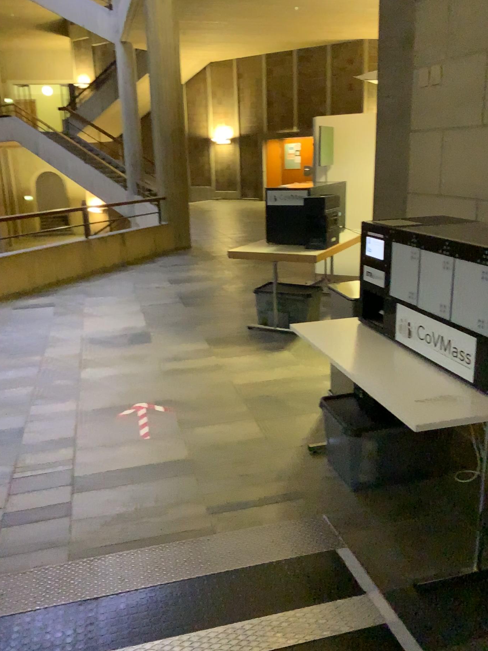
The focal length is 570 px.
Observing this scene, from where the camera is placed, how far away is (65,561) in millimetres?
2294

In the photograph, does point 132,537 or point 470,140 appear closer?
point 132,537

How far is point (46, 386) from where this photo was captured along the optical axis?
4043 mm

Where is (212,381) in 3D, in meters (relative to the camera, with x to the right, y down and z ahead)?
(-0.22, 0.40, 4.06)

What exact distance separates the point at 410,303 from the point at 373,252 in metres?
0.40

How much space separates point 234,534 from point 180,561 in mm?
271

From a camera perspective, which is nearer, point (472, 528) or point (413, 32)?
point (472, 528)

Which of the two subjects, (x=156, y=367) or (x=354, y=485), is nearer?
(x=354, y=485)

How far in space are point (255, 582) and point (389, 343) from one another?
1.15 metres

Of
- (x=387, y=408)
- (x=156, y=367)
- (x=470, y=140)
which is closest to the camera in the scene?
(x=387, y=408)

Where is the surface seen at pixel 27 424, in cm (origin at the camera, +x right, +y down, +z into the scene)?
(-132, 60, 350)

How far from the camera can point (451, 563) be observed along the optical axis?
2.22 m

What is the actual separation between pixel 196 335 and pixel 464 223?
244 cm

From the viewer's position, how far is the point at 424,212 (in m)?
3.76

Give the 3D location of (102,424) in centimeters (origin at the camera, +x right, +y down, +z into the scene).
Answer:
(-85, 60, 346)

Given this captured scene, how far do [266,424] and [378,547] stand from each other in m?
1.23

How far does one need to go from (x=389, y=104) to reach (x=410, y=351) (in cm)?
208

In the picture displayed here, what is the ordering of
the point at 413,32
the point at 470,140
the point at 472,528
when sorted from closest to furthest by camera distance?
the point at 472,528 < the point at 470,140 < the point at 413,32

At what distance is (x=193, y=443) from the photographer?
3.23 m

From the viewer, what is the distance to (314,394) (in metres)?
3.85

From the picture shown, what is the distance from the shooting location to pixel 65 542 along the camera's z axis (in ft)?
7.93

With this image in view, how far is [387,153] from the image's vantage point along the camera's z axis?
385cm

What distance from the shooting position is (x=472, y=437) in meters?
2.70
